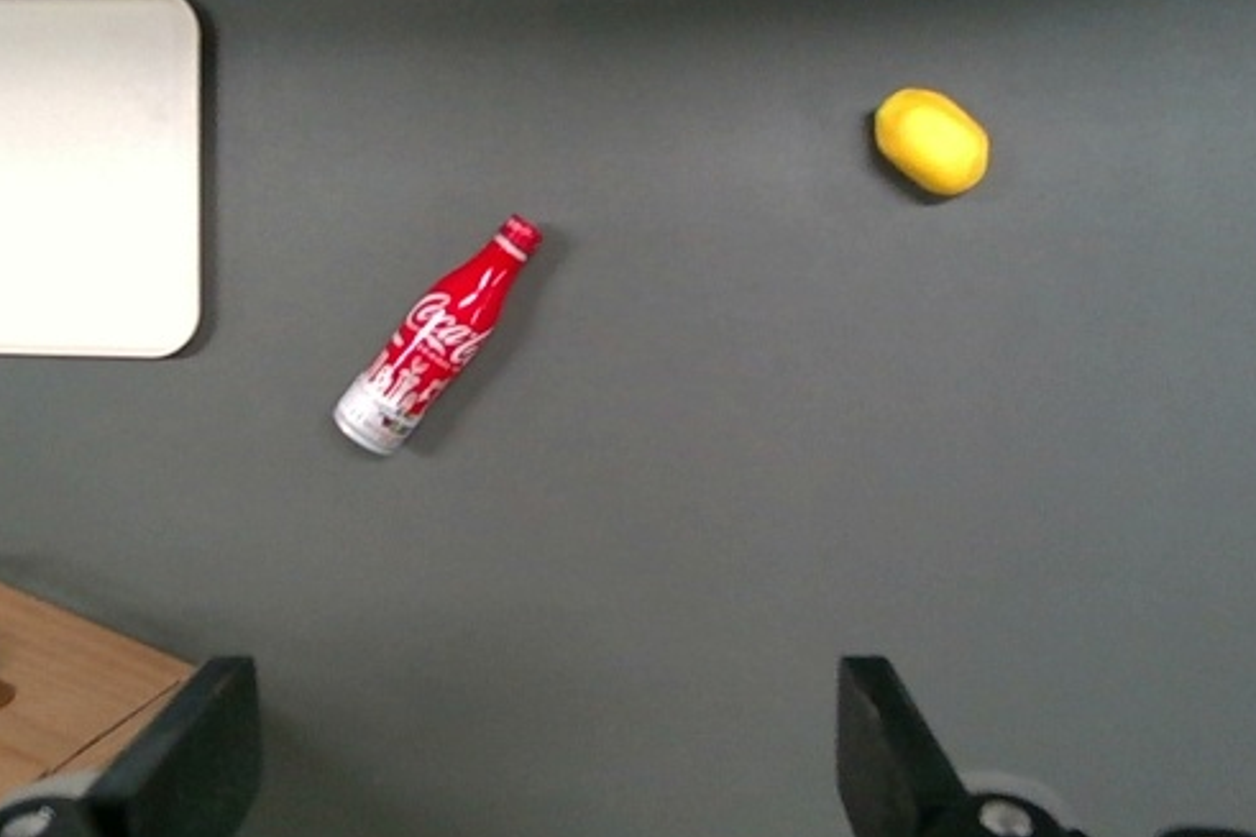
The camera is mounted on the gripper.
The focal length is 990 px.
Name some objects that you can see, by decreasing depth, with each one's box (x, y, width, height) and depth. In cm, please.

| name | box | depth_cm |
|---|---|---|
| red coca-cola bottle | [333, 215, 209, 241] | 66.4 |
| yellow lemon | [875, 90, 115, 107] | 64.1 |

